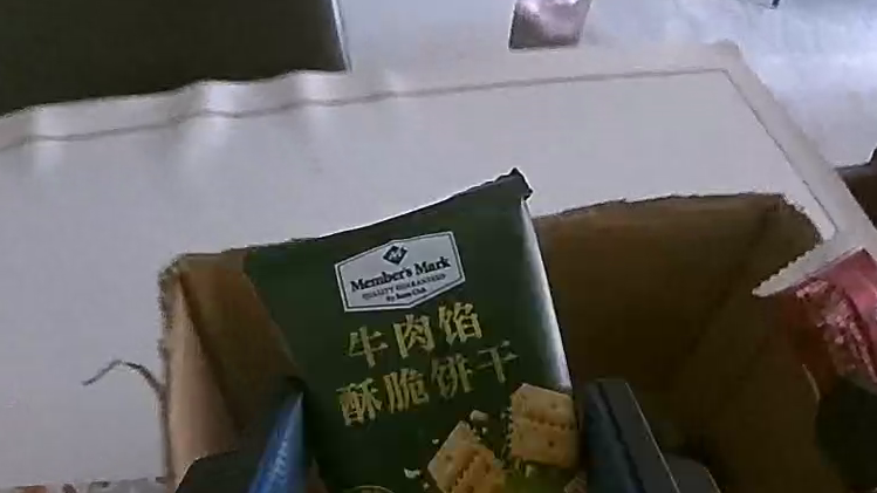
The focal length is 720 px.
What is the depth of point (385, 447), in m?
0.105
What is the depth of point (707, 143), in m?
0.507
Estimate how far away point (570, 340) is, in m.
0.300
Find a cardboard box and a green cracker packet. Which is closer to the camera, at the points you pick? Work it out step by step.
Cardboard box: at (660, 308), depth ~ 29.7 cm
Green cracker packet: at (419, 329), depth ~ 10.8 cm
Depths: 10.8 < 29.7
Closer to the camera: green cracker packet
